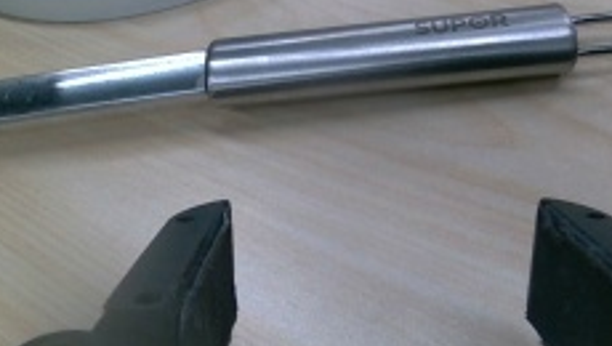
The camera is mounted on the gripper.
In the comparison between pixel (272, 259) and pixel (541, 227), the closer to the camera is pixel (541, 227).
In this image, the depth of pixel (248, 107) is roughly seventeen centimetres.
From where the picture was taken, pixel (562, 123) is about fifteen centimetres away.
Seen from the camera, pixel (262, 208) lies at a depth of fifteen centimetres.
